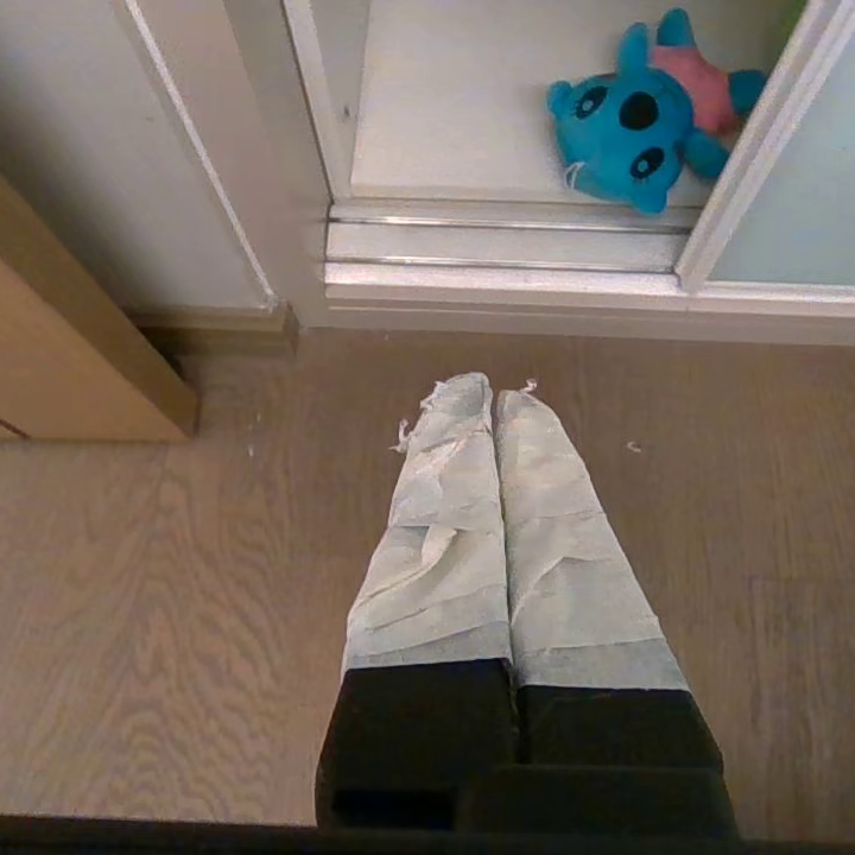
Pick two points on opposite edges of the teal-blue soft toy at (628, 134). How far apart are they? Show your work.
True span ≈ 16.7 cm
Edge pixels: (566, 181), (717, 69)
Span in the image = √((717 − 566)² + (181 − 69)²) = 188 px
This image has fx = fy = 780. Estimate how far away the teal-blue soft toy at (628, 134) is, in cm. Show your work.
Depth = focal length × true span / span in the image = 780 × 16.7 / 188 = 69.3 cm
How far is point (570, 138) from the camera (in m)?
0.680
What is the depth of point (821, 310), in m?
0.712
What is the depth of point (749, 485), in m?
0.717
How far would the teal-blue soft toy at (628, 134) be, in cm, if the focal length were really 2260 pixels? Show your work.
Depth = focal length × true span / span in the image = 2260 × 16.7 / 188 = 200.8 cm
